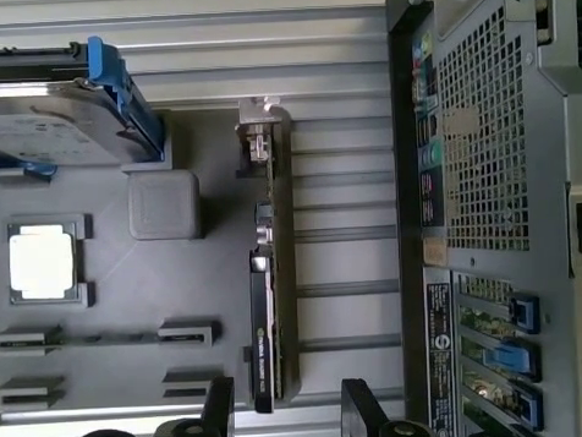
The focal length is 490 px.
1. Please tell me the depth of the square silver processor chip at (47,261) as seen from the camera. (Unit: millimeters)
It's roughly 309 mm from the lens.
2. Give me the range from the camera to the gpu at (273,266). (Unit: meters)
Its depth is about 0.268 m.
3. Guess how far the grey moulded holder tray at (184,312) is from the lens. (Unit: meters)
I'd estimate 0.331 m.
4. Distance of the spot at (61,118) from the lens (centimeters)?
Roughly 21.7 cm.
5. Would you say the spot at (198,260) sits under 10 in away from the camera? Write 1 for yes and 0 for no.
0
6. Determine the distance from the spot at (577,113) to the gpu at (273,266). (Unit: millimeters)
Around 155 mm, point to point.
